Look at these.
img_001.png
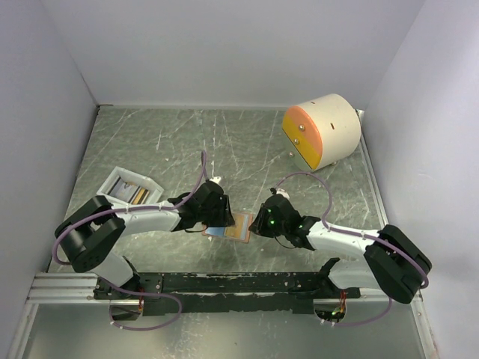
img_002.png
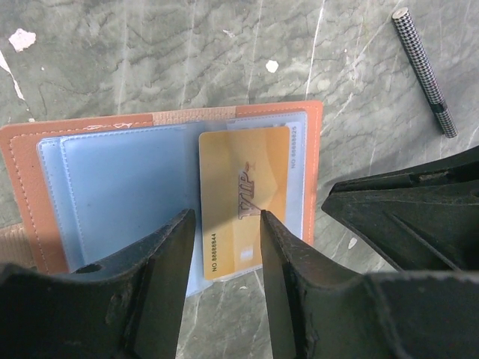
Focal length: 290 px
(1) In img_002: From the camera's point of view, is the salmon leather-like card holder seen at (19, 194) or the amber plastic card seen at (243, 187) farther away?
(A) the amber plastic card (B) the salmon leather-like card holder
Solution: A
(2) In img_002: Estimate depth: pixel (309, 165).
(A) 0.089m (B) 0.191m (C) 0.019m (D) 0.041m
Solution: B
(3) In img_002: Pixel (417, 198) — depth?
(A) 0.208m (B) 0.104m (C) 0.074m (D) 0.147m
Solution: D
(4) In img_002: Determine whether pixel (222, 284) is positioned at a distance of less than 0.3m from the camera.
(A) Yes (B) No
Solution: A
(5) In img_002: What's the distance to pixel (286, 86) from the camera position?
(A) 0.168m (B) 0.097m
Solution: A
